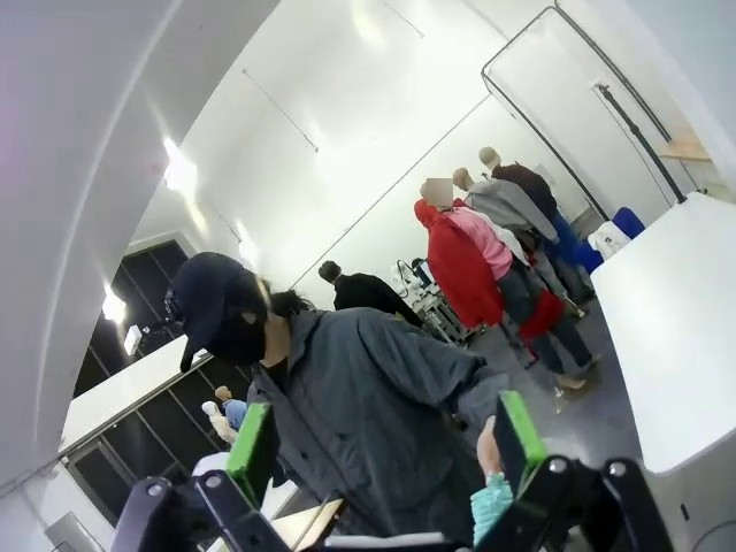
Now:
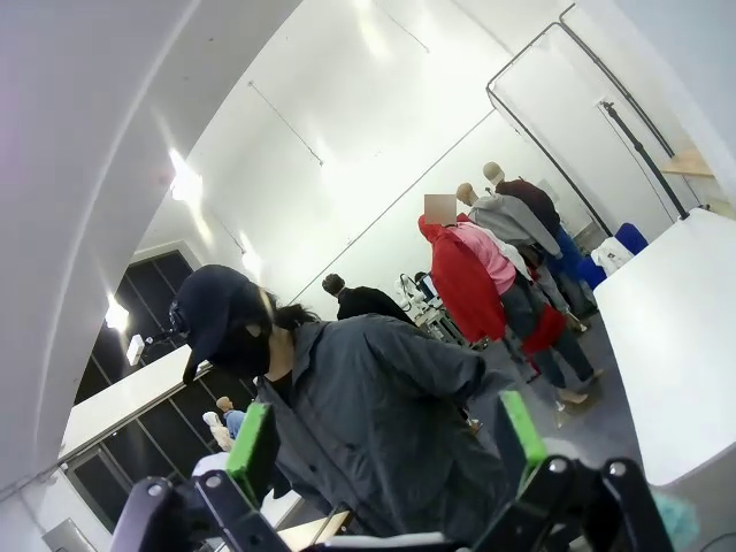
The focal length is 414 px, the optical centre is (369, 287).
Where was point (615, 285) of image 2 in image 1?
[612, 270]
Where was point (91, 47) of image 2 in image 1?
[80, 38]
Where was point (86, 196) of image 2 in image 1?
[79, 187]
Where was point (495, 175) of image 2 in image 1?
[491, 160]
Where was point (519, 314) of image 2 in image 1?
[516, 299]
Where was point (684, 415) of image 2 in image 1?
[683, 401]
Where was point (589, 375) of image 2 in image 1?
[587, 360]
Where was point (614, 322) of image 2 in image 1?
[612, 309]
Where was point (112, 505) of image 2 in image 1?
[112, 497]
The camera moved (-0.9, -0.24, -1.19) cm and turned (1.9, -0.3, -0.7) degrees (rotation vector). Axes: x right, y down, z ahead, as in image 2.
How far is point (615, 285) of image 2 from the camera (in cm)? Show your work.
Same point in image 1: (612, 270)
Lens distortion: too large to triangulate
Depth by eye ≈ 135.3 cm
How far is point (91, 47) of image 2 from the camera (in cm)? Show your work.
Same point in image 1: (80, 38)
Lens distortion: too large to triangulate
Depth by eye ≈ 94.7 cm
